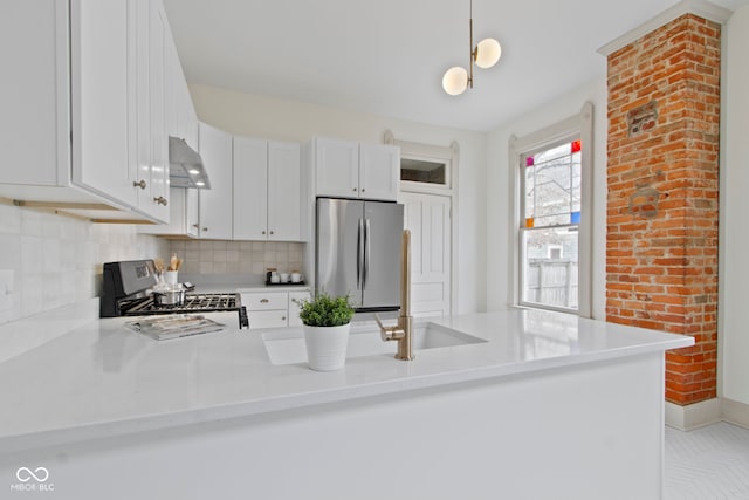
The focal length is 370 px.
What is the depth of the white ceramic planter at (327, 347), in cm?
92.5
